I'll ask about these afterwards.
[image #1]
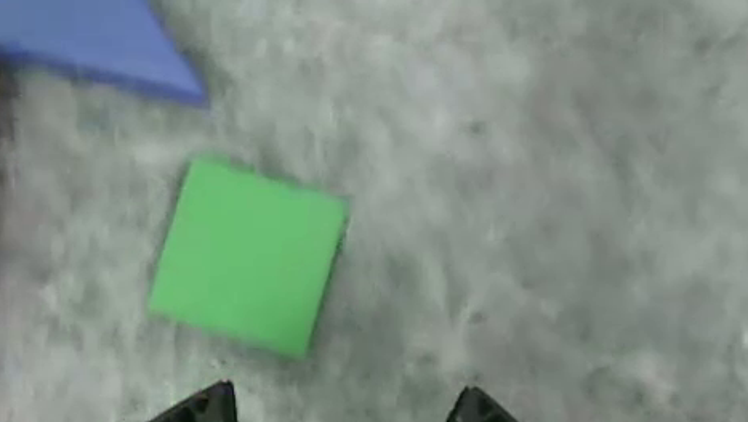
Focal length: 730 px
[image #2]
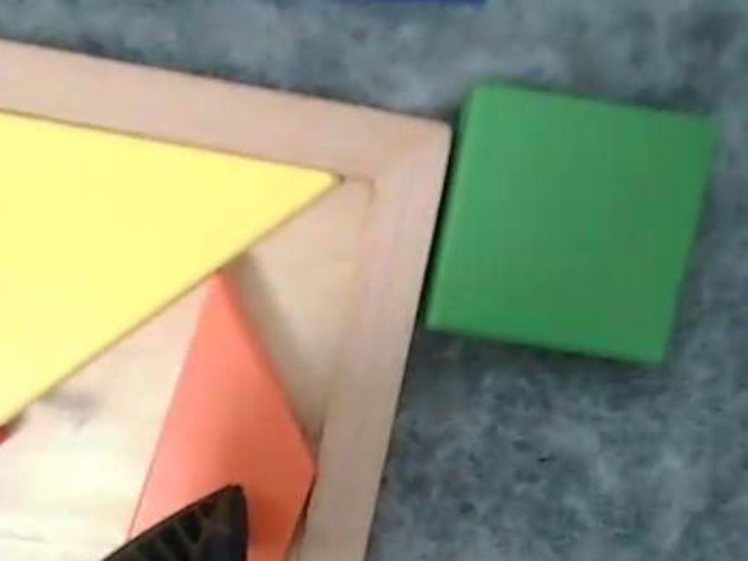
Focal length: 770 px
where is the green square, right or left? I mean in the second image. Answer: right
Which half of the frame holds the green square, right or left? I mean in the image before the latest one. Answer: left
